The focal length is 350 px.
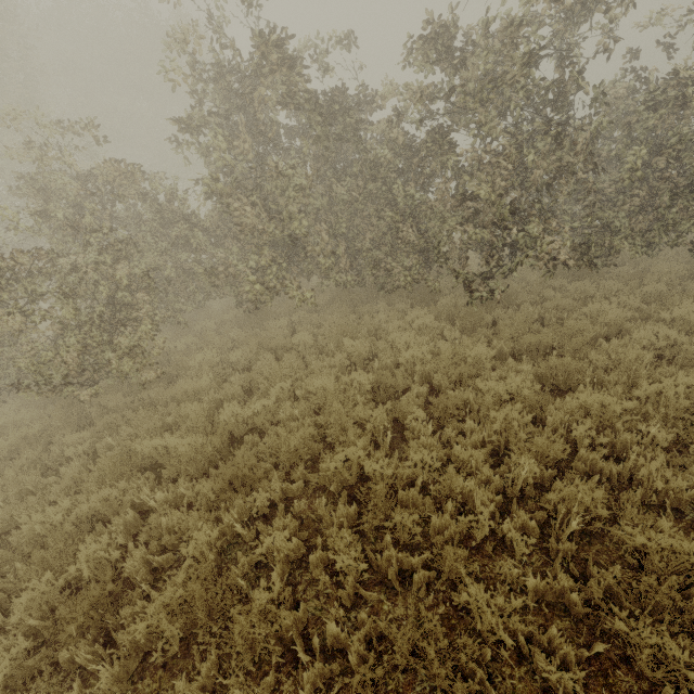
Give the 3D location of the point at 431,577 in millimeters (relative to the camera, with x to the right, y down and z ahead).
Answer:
(891, 2444, 3680)

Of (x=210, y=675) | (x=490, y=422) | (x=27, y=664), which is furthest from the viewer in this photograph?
(x=490, y=422)

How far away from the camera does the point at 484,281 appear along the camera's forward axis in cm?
796

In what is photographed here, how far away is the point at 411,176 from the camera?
8102 mm

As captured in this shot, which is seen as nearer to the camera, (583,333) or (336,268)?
(583,333)

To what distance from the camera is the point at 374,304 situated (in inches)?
421

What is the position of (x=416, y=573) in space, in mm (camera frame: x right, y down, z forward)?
(771, 2493, 3826)

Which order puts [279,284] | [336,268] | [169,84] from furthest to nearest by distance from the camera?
[169,84]
[336,268]
[279,284]

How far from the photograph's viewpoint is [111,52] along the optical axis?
70.4 ft

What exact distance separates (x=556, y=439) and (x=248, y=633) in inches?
164

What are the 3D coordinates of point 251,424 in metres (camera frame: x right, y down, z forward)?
(-1.80, 1.45, 6.51)

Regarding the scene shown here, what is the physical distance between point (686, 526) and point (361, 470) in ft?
12.3

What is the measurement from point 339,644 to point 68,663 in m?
2.77

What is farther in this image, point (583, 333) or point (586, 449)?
point (583, 333)

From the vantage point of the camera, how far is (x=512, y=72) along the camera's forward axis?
5883 mm

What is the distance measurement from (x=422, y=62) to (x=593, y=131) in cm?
351

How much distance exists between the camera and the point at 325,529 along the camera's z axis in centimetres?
418

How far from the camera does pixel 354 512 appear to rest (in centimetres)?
436

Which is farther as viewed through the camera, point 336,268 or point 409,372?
point 336,268

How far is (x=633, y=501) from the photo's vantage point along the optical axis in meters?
4.05

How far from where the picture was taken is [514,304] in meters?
8.98

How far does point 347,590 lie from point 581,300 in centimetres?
840

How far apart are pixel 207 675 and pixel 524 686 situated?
2.77 metres
